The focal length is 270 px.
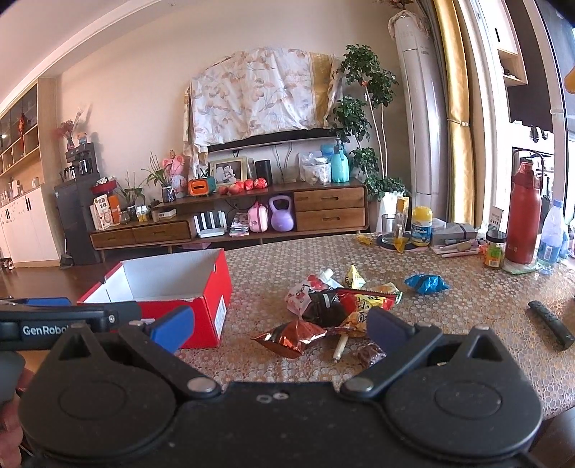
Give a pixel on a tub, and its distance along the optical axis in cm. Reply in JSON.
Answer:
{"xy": [421, 226], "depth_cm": 68.1}

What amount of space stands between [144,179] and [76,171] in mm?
884

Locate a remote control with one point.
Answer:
(552, 324)

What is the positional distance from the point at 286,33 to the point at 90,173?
230.1cm

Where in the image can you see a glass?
(390, 223)

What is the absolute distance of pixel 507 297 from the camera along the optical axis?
413 mm

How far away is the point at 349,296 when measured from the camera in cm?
43.6

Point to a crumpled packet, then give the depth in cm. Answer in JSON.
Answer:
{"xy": [427, 283], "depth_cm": 47.6}

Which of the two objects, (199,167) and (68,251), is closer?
(199,167)

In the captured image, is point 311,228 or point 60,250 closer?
point 311,228

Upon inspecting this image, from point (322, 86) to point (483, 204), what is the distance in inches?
57.05

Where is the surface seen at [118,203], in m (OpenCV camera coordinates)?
(-1.605, -0.412, 2.255)

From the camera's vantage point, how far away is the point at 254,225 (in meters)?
1.992

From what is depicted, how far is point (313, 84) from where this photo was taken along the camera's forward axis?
1766 mm

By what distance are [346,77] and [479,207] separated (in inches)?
51.22

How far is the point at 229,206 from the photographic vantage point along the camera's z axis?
2175 mm

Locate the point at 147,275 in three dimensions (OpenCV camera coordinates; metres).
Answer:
(-0.333, 0.074, 0.601)

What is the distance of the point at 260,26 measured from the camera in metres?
1.659

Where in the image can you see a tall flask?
(523, 216)

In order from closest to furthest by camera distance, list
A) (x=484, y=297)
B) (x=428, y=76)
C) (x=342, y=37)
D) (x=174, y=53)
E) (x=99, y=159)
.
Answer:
(x=484, y=297) → (x=428, y=76) → (x=342, y=37) → (x=174, y=53) → (x=99, y=159)

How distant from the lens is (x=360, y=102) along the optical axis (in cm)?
168.5

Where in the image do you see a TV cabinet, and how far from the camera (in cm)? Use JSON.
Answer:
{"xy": [230, 220], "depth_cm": 217.1}

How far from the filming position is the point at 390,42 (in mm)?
1535
